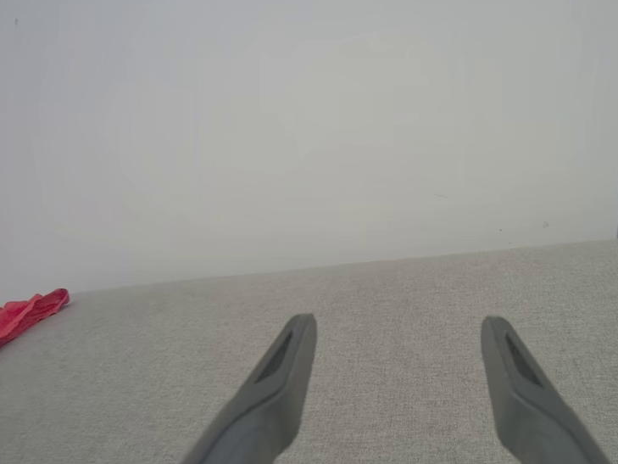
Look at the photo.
Operator: Can you tell how far pixel (503, 109) is from the camera in cm? Answer in JSON.
Robot: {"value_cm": 50.8}
Operator: How far from the camera would you say pixel (425, 111) is in cm? Answer in JSON.
Robot: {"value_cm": 53.4}
Operator: How far is pixel (59, 265) from where the picture was taken in cm? Answer in JSON.
Robot: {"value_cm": 78.1}
Operator: When you look at this picture and think about how far things are from the camera, which would you say is nearer, pixel (412, 457) or pixel (605, 69)? Answer in JSON.
Robot: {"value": "pixel (412, 457)"}
Operator: What is the depth value of pixel (347, 164) in cm? Answer in JSON.
Robot: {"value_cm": 58.6}
